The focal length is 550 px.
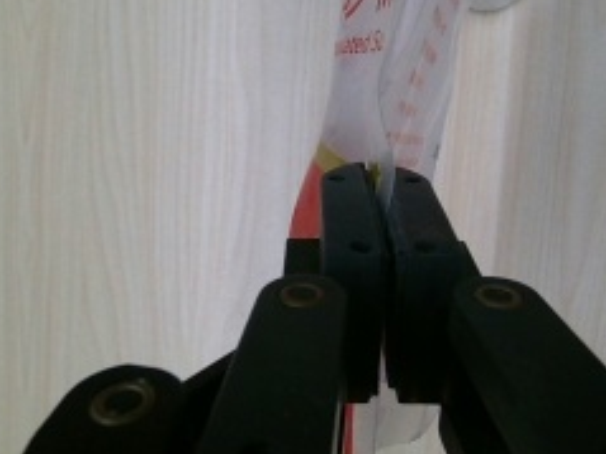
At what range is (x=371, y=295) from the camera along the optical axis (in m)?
0.084

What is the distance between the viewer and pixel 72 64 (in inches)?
14.92

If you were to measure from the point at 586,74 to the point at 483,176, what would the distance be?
0.073 meters

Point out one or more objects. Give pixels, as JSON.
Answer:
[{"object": "film", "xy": [394, 62]}]

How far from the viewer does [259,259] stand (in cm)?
34.2

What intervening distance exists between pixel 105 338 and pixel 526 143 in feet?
0.976

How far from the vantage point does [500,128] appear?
289 mm

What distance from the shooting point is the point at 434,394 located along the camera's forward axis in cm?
8.2

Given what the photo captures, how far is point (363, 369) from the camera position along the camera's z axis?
8.5 centimetres

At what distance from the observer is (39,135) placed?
39.2cm

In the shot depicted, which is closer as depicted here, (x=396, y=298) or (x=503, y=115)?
(x=396, y=298)

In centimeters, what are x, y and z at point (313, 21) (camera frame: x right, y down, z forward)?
(0.6, -12.1, 32.1)

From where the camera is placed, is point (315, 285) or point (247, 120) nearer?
point (315, 285)

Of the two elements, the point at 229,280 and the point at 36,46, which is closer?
the point at 229,280

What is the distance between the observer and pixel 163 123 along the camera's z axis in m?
0.358

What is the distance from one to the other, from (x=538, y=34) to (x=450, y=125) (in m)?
0.065

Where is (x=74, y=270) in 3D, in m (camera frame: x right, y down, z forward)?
(-0.157, 0.029, 0.390)

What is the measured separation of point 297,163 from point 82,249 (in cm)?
16.7
